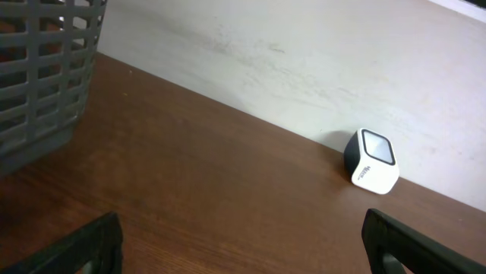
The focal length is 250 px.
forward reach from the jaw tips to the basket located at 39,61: 160 millimeters
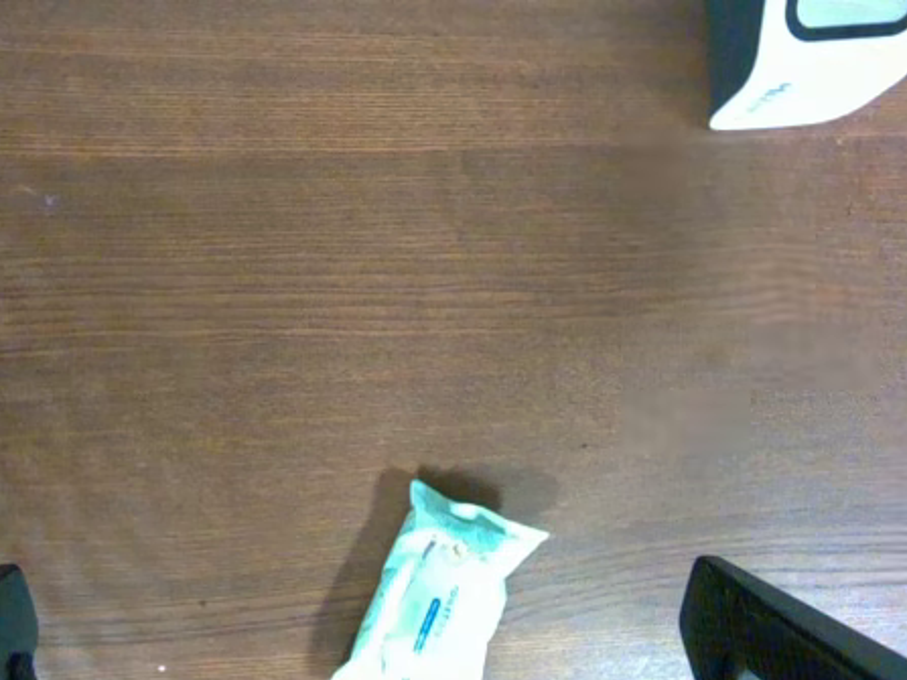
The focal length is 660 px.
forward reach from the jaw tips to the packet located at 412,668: 171 millimeters
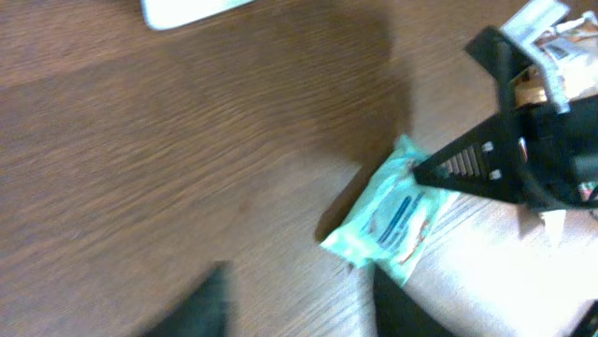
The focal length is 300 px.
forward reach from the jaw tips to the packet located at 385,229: 142 millimeters
